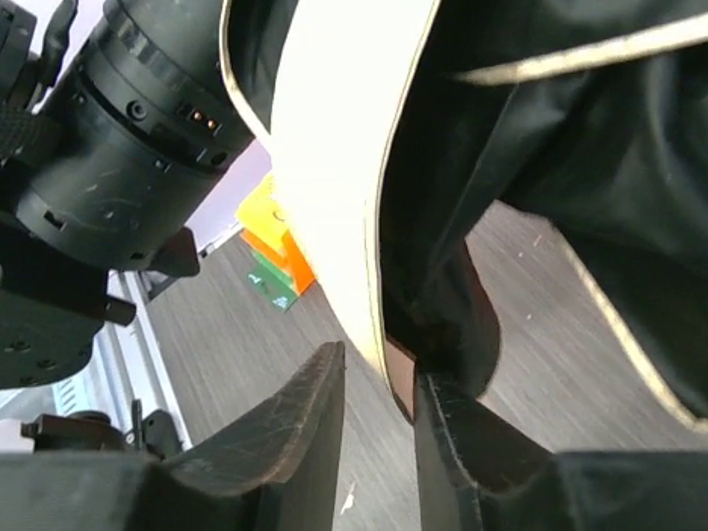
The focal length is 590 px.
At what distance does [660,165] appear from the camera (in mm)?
69

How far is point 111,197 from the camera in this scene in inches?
7.30

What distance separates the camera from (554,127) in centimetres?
7.5

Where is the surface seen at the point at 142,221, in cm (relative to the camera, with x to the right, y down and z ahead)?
(-6.7, -1.4, 19.4)

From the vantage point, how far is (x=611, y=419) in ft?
1.204

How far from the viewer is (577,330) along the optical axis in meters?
0.408

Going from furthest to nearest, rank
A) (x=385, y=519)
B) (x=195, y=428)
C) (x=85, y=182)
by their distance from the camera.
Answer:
1. (x=195, y=428)
2. (x=385, y=519)
3. (x=85, y=182)

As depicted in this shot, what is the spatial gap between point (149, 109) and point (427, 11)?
0.131 metres

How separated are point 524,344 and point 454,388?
326 mm

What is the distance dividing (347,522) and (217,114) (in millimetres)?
329

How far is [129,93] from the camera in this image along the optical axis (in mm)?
172

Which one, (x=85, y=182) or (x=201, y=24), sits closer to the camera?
(x=201, y=24)

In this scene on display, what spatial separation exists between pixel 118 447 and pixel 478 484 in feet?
1.344

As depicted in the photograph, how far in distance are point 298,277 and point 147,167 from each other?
0.352 metres

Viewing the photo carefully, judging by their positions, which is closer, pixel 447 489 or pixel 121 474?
pixel 121 474

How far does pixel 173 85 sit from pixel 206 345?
0.425m

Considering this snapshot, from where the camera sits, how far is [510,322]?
43.5cm

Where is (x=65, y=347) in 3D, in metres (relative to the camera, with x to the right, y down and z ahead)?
(-0.106, 0.030, 0.222)

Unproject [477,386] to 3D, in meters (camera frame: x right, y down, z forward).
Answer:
(0.031, 0.030, 0.146)

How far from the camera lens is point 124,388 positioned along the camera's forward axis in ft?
1.920

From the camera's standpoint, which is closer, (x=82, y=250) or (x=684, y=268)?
(x=684, y=268)

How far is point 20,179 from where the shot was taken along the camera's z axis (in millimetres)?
190

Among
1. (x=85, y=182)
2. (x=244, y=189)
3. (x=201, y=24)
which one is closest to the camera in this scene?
(x=201, y=24)
